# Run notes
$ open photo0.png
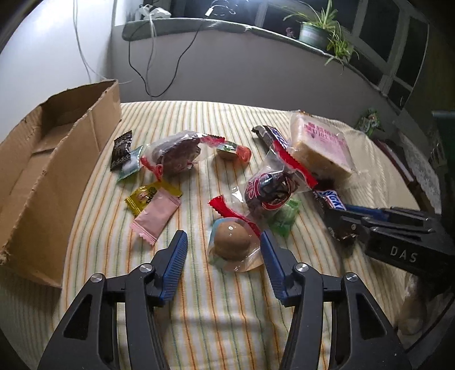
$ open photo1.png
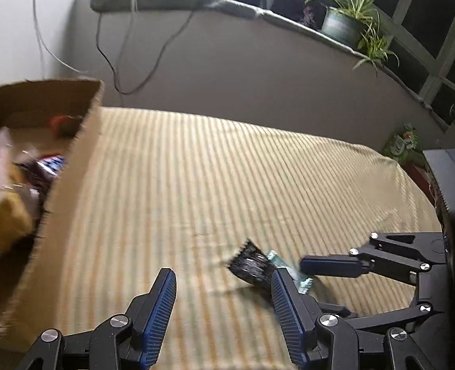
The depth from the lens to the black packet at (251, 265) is 169 millimetres.
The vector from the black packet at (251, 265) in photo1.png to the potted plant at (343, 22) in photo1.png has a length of 798 millimetres.
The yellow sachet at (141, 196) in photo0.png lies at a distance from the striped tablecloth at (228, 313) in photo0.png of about 109 millimetres.
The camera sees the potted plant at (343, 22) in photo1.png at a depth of 587 millimetres.
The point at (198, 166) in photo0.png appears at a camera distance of 181 millimetres.
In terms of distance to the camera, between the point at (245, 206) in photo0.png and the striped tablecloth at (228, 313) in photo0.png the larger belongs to the point at (245, 206) in photo0.png.
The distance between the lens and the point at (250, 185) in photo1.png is 262 millimetres.
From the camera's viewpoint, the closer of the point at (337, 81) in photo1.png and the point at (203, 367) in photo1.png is the point at (203, 367) in photo1.png.
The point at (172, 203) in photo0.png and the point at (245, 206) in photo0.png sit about 61 millimetres from each other.
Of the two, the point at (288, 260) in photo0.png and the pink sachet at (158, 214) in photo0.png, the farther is the pink sachet at (158, 214) in photo0.png.
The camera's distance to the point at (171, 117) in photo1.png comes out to 320 millimetres.
